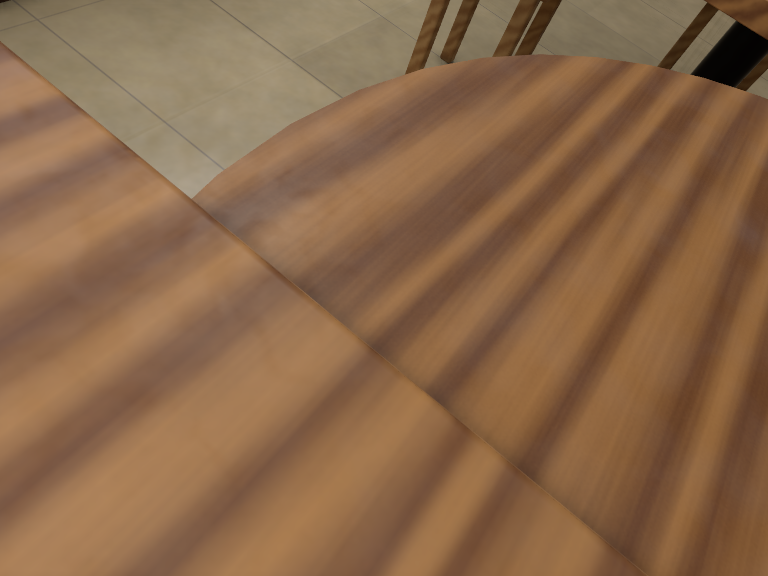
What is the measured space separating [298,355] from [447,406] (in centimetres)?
8.1

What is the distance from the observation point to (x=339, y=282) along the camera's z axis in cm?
29.4

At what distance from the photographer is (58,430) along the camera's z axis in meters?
0.199

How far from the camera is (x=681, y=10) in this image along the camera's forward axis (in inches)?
102.10

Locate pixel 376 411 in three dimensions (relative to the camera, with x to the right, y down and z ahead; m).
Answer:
(-0.003, 0.054, 0.238)

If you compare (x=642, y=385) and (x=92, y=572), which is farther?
(x=642, y=385)

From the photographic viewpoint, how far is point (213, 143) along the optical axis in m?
1.298

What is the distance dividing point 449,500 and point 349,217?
0.169 meters

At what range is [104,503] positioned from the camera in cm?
19.0

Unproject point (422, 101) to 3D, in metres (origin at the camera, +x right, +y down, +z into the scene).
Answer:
(0.029, -0.139, 0.405)

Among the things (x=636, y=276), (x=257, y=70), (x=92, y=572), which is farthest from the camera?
(x=257, y=70)

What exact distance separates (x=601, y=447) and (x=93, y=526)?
0.770 feet

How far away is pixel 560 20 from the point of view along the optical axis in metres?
2.175

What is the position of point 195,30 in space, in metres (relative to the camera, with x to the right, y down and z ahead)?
(-0.525, -0.717, 1.508)

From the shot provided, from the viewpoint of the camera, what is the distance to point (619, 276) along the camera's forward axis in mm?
359

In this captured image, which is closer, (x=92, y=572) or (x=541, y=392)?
(x=92, y=572)

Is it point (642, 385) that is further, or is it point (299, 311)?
point (642, 385)

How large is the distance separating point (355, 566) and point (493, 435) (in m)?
0.099

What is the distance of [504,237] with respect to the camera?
34.9 centimetres

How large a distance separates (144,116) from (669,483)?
4.370ft

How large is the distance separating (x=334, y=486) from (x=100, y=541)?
3.27 inches

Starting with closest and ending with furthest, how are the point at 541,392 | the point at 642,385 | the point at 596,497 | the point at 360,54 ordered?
1. the point at 596,497
2. the point at 541,392
3. the point at 642,385
4. the point at 360,54

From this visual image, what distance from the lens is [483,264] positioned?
1.086 feet
